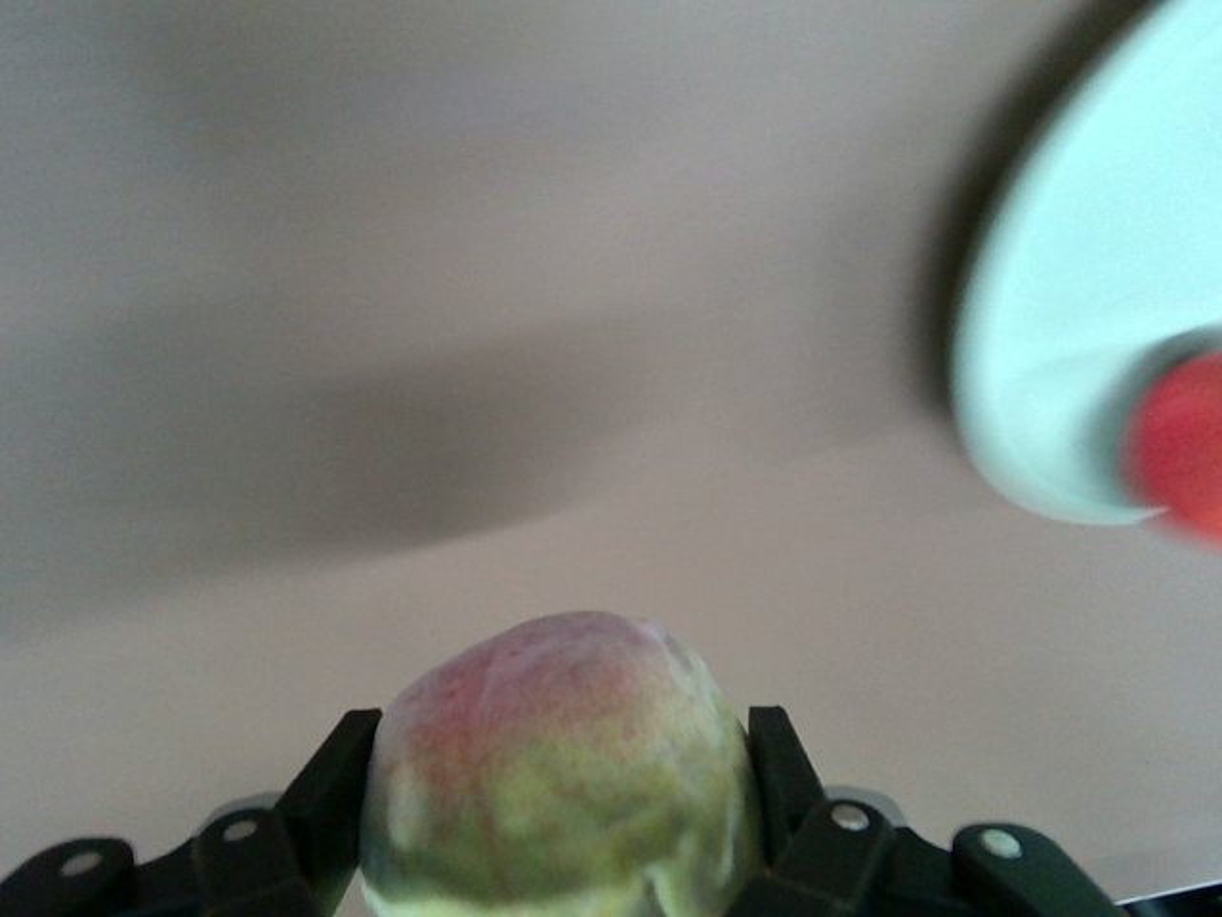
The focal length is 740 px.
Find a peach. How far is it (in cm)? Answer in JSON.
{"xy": [562, 772], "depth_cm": 12.5}
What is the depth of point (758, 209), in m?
0.227
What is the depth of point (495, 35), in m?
0.190
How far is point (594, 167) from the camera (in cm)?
21.3
